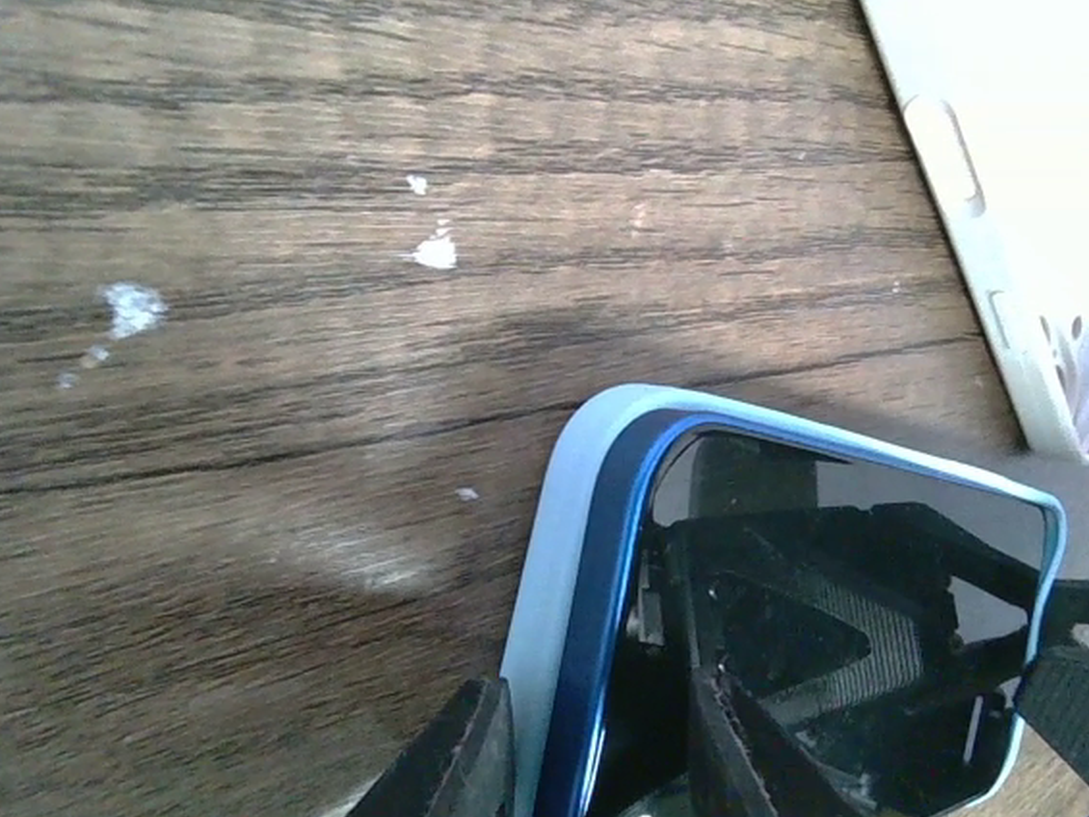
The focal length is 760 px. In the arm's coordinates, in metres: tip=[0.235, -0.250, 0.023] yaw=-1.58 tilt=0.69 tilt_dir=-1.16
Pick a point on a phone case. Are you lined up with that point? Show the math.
Phone case: pixel (544, 634)
Spot straight below the gripper: (600, 723)
Offset right in the image ≈ -0.004 m
Offset up in the image ≈ 0.011 m
Image right, in the arm's axes = (cos(yaw), sin(yaw)) = (cos(-1.58), sin(-1.58)) = (-0.009, -1.000)
Image up, in the arm's axes = (-sin(yaw), cos(yaw)) = (1.000, -0.009)
Move = offset right × image right + offset up × image up = -0.004 × (-0.009, -1.000) + 0.011 × (1.000, -0.009) = (0.011, 0.004) m
Target = tip + move = (0.235, -0.250) + (0.011, 0.004) = (0.246, -0.246) m
Distance to move = √(0.011² + 0.004²) = 0.012 m
Lined up (within 0.02 m)? 0.012 < 0.02, so yes
